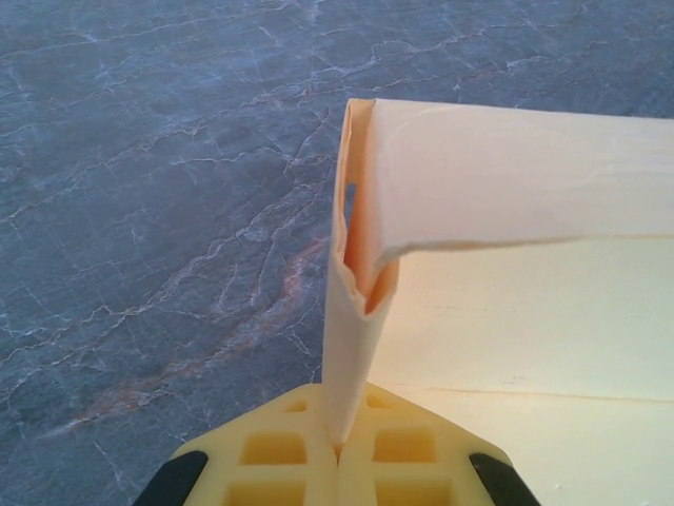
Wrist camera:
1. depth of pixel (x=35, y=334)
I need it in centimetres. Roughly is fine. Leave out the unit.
15
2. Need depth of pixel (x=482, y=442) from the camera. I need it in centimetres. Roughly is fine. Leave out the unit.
7
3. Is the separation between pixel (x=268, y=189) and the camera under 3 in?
no
